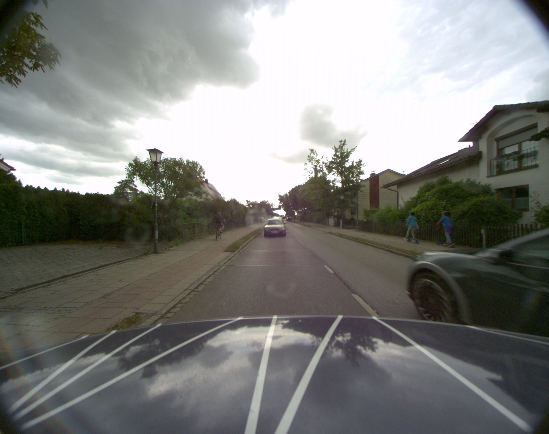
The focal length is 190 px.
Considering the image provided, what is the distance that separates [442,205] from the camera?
394 inches

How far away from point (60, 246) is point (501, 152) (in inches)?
926

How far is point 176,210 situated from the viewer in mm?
13706

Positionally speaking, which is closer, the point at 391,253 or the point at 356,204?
the point at 391,253

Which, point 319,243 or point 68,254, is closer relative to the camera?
point 68,254

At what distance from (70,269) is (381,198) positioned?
111 ft

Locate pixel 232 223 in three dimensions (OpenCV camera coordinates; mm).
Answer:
(-4902, 457, 21908)

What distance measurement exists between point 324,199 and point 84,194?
26.6 m

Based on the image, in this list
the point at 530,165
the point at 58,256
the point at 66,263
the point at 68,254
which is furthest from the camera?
the point at 530,165

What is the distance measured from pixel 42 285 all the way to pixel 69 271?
1124 mm

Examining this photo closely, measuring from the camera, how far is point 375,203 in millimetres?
30235

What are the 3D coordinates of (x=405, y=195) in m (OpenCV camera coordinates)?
(12.71, -2.29, 18.81)

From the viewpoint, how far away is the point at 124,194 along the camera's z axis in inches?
1705

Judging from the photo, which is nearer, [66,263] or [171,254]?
[66,263]

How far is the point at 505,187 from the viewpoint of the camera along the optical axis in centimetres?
1006

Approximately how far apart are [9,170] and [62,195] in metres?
4.35

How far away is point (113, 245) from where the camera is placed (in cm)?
985

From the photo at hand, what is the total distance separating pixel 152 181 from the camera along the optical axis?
890 cm

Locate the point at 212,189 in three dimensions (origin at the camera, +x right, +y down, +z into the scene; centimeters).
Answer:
(-1343, -641, 4129)

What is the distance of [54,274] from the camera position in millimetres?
5284

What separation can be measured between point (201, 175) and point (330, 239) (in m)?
50.1

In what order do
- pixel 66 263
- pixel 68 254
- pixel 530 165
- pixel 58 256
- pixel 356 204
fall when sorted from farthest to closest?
pixel 356 204
pixel 530 165
pixel 68 254
pixel 58 256
pixel 66 263

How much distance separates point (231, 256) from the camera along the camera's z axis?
8.21 metres
